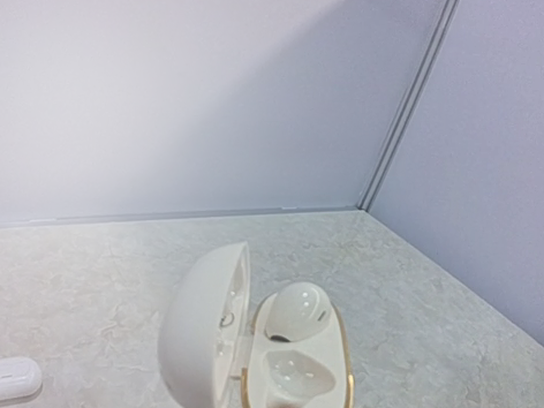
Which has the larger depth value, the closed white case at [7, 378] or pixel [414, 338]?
pixel [414, 338]

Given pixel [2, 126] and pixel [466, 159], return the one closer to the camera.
pixel [2, 126]

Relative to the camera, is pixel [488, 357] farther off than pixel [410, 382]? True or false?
true

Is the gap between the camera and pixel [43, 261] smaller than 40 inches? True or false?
true

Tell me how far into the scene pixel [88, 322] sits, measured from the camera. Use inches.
15.3 inches

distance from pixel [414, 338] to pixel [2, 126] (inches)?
26.4 inches

